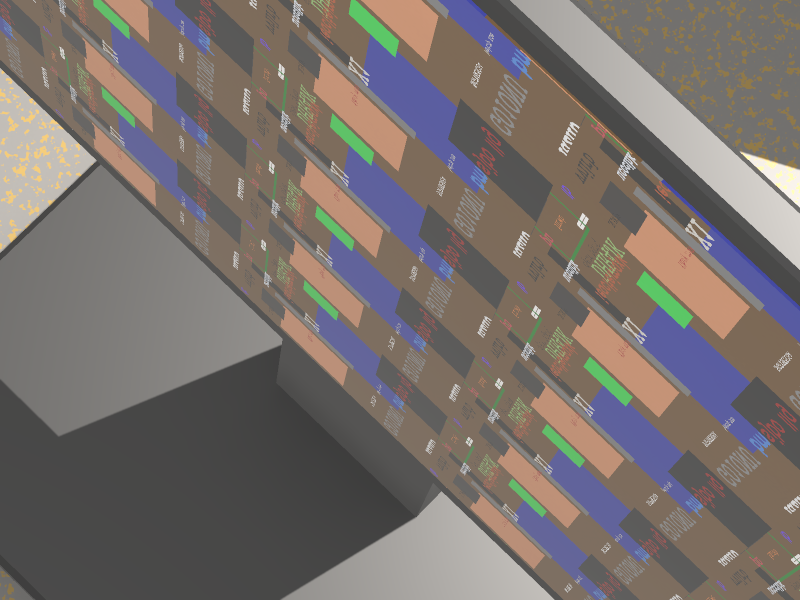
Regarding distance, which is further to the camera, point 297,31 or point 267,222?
point 267,222

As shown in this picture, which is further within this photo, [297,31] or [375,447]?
[375,447]

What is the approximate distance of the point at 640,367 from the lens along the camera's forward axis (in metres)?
0.49

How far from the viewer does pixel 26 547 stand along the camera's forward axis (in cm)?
81.1

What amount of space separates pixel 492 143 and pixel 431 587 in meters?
0.37

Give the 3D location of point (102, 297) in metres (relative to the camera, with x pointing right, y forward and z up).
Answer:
(-0.084, 0.828, 0.001)

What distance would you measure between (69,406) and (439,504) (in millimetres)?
108

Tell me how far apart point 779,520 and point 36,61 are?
0.26 m

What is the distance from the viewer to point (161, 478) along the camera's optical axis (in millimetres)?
818

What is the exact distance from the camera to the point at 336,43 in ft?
1.59

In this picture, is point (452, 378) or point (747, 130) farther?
point (747, 130)

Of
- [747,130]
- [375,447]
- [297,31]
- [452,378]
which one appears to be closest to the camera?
[297,31]

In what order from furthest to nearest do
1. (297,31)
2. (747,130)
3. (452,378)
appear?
(747,130) → (452,378) → (297,31)

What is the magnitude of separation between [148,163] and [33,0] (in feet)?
0.18

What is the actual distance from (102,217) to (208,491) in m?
0.09

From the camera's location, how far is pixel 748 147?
0.86 metres

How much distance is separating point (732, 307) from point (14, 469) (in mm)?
415

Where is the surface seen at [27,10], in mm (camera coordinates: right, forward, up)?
(-83, 649, 64)

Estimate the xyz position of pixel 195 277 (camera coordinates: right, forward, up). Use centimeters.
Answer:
(-5.8, 83.2, 0.6)

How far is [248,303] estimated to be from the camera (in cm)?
71.5

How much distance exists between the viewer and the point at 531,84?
42.6 centimetres

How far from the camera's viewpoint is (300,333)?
27.24 inches

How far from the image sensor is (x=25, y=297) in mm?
827
